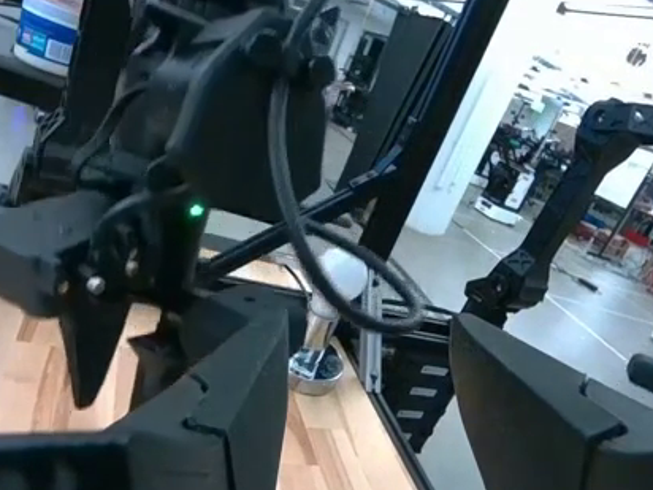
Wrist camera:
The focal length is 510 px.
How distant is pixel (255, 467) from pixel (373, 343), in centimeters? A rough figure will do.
~56 cm
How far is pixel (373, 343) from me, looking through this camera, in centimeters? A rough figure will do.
It's 62 cm away.
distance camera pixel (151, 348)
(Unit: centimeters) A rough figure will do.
Pixel (151, 348) sits about 25 cm away.
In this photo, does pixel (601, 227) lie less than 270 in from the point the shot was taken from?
yes
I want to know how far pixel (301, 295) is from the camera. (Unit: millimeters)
Looks like 711 mm.
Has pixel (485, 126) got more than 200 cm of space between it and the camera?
yes
